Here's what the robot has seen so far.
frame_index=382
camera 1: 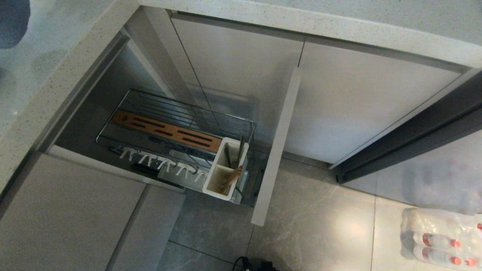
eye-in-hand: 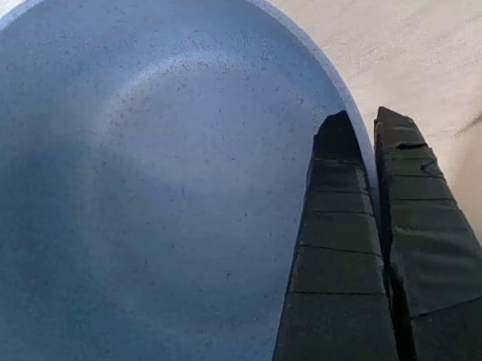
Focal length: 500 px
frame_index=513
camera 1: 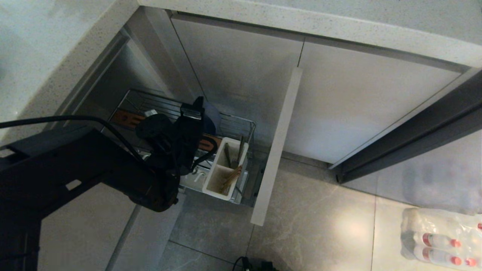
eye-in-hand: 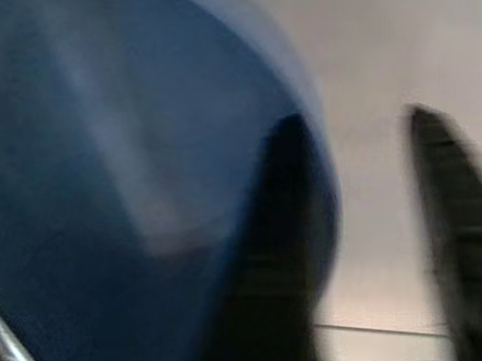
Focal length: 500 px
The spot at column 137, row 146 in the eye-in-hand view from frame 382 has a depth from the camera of 164mm.
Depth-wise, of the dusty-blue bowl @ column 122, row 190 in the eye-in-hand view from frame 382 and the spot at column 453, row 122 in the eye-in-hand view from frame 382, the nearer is the dusty-blue bowl @ column 122, row 190 in the eye-in-hand view from frame 382.
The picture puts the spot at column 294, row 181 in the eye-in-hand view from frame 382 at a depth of 155mm.
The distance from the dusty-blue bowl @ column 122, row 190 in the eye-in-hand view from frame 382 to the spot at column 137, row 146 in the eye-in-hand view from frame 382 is 15mm.
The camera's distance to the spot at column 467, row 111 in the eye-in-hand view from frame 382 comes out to 253mm.
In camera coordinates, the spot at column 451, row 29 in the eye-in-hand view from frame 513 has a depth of 215mm.
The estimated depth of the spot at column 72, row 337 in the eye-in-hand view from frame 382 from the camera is 148mm.
